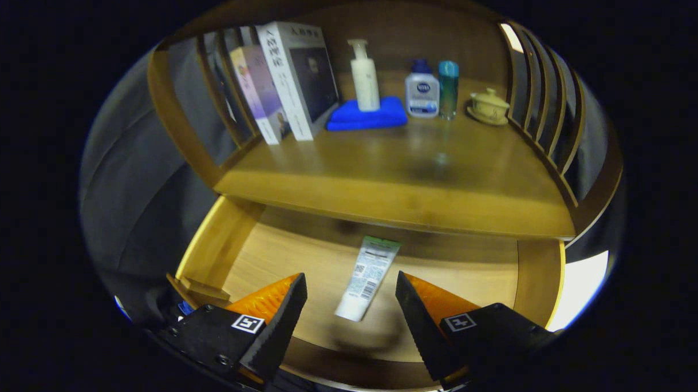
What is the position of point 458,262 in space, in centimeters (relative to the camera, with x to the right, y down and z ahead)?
(16.0, 11.0, 22.5)

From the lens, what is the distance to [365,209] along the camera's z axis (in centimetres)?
18.2

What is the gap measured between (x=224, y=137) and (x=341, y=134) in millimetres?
669

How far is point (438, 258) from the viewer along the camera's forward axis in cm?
23.8

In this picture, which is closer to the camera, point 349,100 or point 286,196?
point 286,196

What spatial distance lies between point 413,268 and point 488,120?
32.9cm

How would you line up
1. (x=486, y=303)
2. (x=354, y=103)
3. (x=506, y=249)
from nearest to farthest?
1. (x=486, y=303)
2. (x=506, y=249)
3. (x=354, y=103)

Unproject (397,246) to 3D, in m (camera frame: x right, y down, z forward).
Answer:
(0.072, 0.086, 0.264)

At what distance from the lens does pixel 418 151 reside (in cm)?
23.2

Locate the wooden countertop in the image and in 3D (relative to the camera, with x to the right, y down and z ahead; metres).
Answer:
[395, 178], at (0.051, -0.022, 0.204)

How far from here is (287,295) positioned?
0.099 m

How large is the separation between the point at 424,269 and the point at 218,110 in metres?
0.443

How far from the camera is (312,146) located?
0.287 meters

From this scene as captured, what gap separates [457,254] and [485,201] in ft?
0.403

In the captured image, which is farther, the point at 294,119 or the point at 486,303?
the point at 294,119

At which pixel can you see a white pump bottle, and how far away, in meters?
[365,75], 0.264 meters

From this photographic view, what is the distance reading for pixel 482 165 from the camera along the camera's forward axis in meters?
0.195

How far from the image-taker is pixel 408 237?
0.274 metres

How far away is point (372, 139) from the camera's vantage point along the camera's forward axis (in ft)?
0.889

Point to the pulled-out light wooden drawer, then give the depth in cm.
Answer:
(244, 250), 30.6 cm
